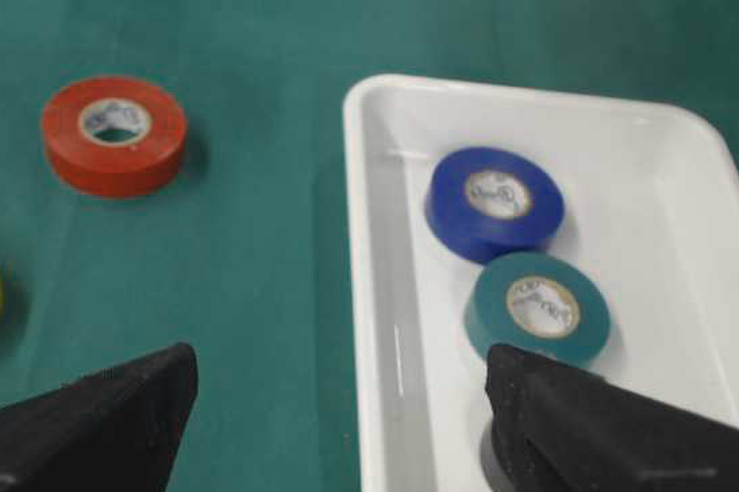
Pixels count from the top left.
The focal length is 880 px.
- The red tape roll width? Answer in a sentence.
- The red tape roll has a width of 0.070 m.
